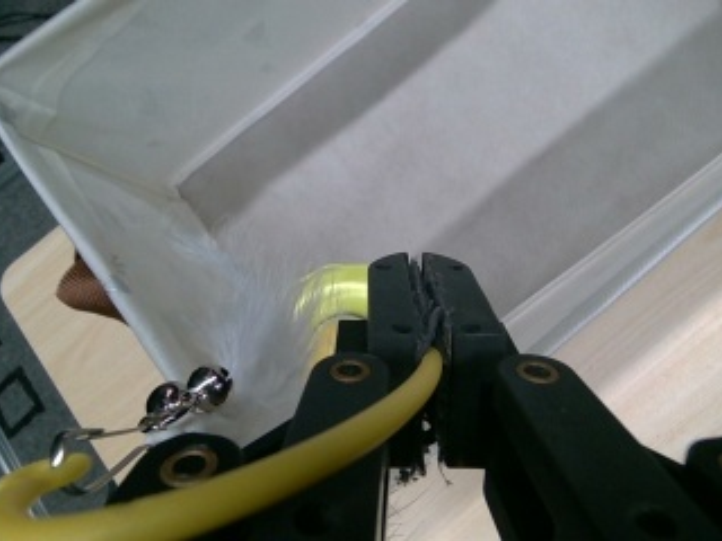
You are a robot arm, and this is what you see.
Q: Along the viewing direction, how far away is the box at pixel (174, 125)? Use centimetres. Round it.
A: 37
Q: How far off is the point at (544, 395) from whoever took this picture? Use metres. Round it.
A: 0.07
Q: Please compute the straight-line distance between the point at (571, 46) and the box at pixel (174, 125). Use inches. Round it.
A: 13
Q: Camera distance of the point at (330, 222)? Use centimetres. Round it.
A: 41
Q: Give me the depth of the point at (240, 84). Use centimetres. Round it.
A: 38
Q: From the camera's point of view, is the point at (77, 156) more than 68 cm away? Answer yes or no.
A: no
